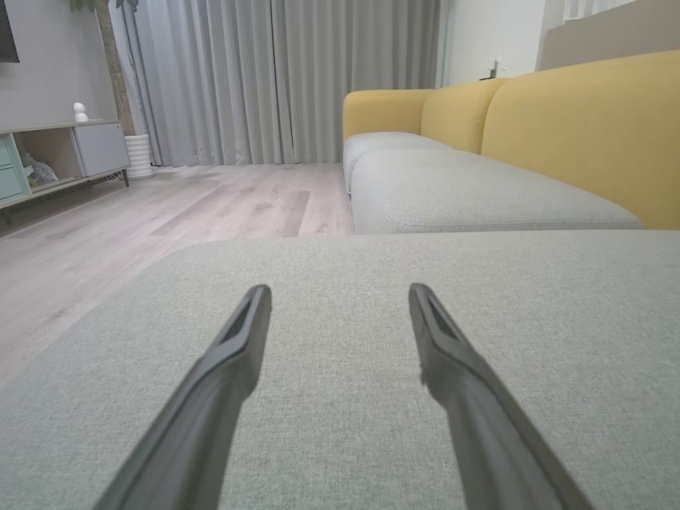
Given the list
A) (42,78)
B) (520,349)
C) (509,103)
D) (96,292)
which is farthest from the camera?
(42,78)

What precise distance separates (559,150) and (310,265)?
101.2 centimetres

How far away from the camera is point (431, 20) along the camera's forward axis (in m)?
3.27

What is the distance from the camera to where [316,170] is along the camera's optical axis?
3.24 m

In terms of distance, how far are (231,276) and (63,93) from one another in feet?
9.86

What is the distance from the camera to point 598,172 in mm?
878

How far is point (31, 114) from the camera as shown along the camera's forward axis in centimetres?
215.4

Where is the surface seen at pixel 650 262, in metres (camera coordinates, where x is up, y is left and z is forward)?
(-0.008, -0.336, 0.362)

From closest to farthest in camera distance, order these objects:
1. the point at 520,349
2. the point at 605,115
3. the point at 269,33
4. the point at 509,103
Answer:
the point at 520,349
the point at 605,115
the point at 509,103
the point at 269,33

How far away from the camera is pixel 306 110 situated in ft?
11.60

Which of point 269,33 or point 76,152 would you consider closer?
point 76,152

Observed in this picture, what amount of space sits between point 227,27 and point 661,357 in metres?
3.94

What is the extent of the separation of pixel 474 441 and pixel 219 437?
0.05 m

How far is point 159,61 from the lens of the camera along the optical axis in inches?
130.95

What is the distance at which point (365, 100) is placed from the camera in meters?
2.72

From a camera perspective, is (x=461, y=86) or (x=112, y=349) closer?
(x=112, y=349)

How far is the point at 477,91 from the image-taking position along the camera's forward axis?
171.6 centimetres

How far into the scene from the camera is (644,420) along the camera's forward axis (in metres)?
0.19

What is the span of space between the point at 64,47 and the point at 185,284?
3160 millimetres

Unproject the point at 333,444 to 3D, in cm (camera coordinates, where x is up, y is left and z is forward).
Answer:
(-10.7, 0.3, 18.9)

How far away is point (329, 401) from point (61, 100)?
3179mm

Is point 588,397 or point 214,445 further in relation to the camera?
point 588,397

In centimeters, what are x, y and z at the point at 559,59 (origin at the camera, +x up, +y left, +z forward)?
(87.2, -97.4, 153.1)
